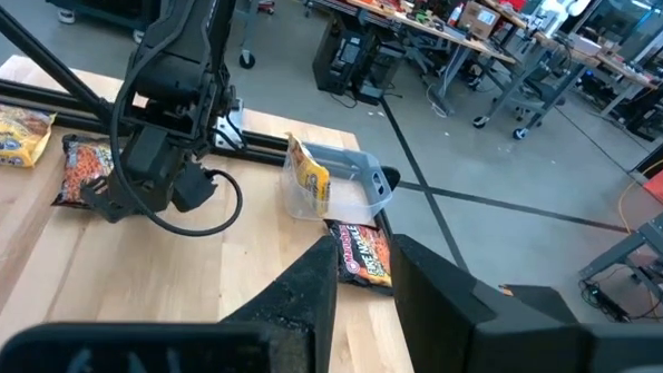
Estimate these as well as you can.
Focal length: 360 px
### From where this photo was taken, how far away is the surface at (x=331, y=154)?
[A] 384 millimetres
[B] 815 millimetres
[B] 815 millimetres

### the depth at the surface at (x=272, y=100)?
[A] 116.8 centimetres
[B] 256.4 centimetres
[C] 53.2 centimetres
[B] 256.4 centimetres

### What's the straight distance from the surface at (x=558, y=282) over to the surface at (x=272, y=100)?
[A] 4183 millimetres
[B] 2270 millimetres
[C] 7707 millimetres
[B] 2270 millimetres

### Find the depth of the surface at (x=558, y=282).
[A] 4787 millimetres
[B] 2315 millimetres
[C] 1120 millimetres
[B] 2315 millimetres

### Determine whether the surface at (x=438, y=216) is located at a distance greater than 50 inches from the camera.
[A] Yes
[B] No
[A] Yes

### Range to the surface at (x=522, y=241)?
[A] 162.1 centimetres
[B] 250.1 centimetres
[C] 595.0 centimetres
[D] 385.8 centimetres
[B] 250.1 centimetres

